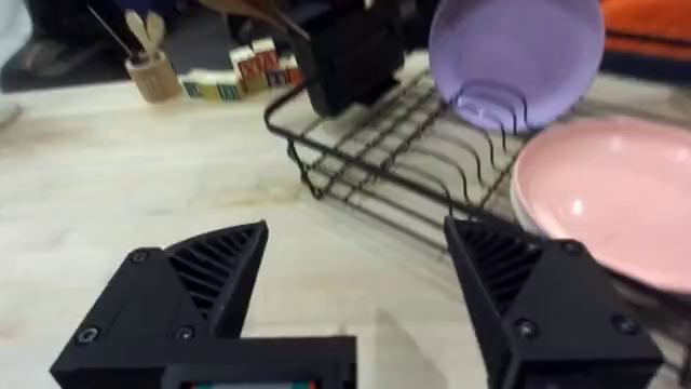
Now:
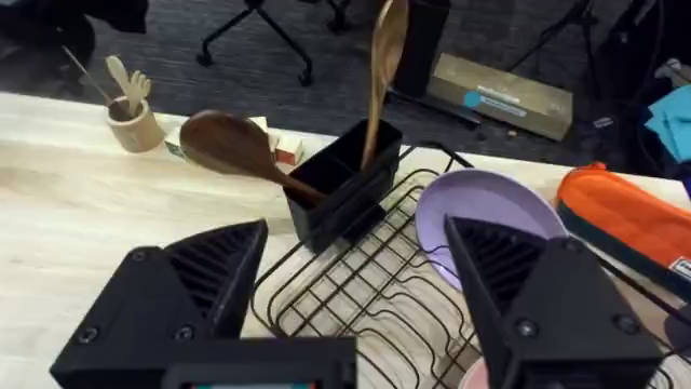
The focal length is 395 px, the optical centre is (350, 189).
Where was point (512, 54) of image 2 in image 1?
hidden
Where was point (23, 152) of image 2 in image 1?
[58, 120]
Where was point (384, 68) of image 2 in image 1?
out of view
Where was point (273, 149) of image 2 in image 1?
[282, 69]
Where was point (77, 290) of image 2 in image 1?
[102, 197]
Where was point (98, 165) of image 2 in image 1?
[124, 116]
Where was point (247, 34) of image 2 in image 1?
hidden
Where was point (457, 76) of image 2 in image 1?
hidden
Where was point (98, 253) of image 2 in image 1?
[123, 170]
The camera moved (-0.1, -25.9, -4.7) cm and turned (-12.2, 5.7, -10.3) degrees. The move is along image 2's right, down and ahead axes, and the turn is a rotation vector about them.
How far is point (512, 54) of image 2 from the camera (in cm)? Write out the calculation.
Same point in image 1: hidden, so can't triangulate
Estimated depth: about 238.3 cm
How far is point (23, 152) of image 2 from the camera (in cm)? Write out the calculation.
Same point in image 1: (58, 120)
Lens distortion: small
With the camera's turn undone = (58, 120) rotated by (12.2, -5.7, 10.3) degrees = (-7, -48)
Parallax in y = -48 - 152 = -200 px
Pixels from centre = -48 - 189 = -237 px
Depth = (focal length * move down - pixels from centre * move ahead) / parallax = (395 * (-25.9) - (-237) * (-4.7)) / (-200) = (-10230.5 - 1113.9) / (-200) = -11344.4 / (-200) = 56.7 cm
